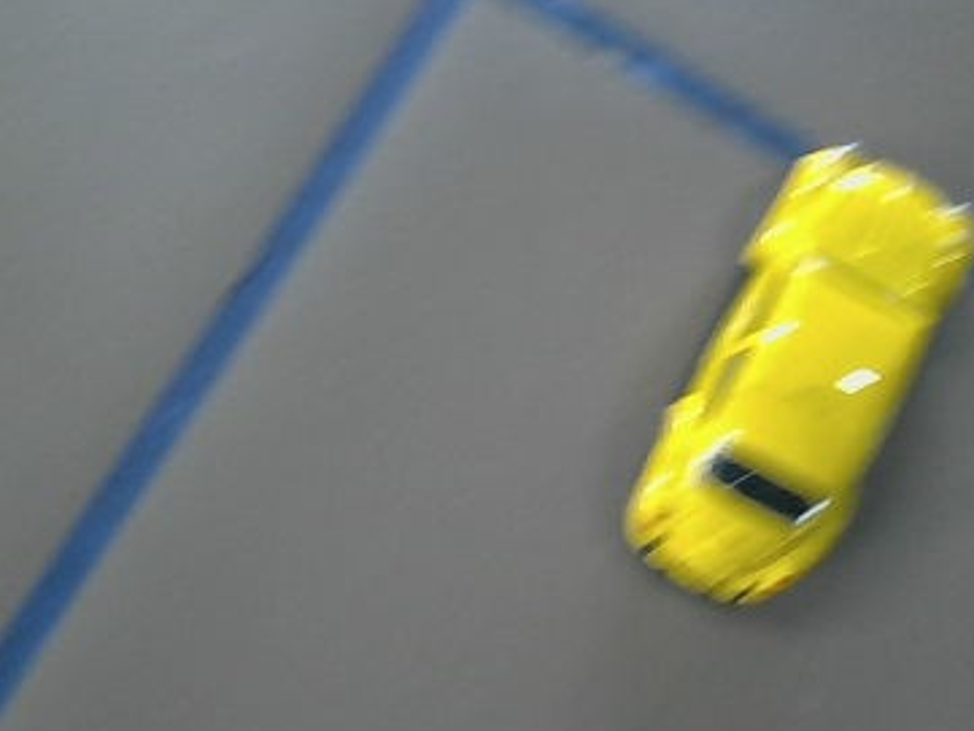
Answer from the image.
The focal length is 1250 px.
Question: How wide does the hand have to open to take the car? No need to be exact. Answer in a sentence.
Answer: To fit around the car, the fingers should spread 5 cm.

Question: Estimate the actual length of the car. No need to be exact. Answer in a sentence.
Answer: Physically, the car is about 12 cm in length.

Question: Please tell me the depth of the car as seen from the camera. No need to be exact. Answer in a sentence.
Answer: The car lies at roughly 32 cm from the camera.

